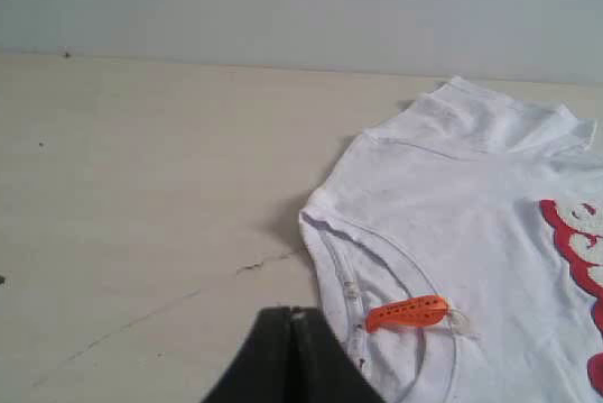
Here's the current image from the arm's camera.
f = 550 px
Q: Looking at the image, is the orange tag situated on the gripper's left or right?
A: right
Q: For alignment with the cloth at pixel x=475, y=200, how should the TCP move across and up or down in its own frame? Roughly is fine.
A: 16 centimeters to the right, 9 centimeters down
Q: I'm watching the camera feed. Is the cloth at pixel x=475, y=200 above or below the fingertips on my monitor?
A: above
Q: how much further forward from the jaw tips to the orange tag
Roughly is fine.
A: about 19 centimeters
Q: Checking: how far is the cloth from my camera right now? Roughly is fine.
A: about 47 centimeters
